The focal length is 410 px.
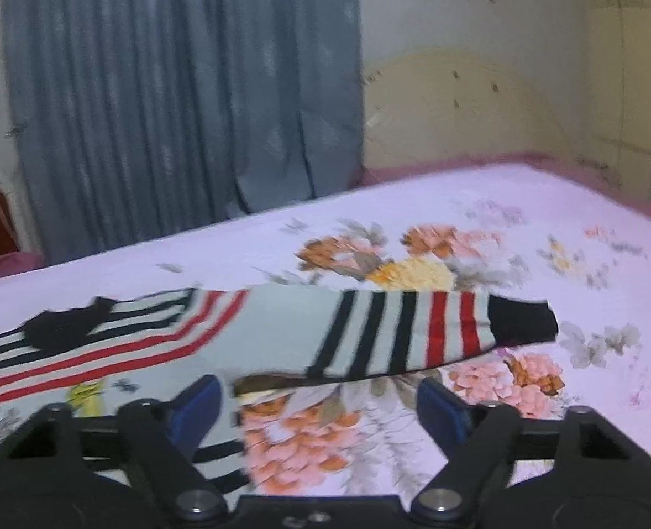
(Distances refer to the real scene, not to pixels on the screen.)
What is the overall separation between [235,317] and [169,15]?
1498mm

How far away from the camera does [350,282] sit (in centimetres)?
53.0

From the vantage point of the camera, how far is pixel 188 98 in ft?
5.09

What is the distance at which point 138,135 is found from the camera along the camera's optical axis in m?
1.51

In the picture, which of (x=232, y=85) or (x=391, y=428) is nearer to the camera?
(x=391, y=428)

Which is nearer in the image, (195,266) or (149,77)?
(195,266)

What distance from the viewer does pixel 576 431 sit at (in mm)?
72

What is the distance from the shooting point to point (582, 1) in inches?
78.27

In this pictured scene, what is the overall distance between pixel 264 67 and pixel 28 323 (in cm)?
137.2

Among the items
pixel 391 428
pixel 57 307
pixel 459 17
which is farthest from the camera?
pixel 459 17

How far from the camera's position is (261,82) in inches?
60.64

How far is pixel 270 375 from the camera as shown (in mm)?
374

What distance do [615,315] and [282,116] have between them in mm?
1487

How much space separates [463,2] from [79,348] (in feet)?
7.35

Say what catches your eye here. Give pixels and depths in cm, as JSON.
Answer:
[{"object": "striped sleeve", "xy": [407, 335], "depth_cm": 40.8}]

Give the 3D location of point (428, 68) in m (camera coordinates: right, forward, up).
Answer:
(0.503, 1.822, 0.973)

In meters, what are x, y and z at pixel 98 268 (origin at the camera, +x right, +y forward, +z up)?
(-0.399, 0.644, -0.002)

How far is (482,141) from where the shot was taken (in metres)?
2.08
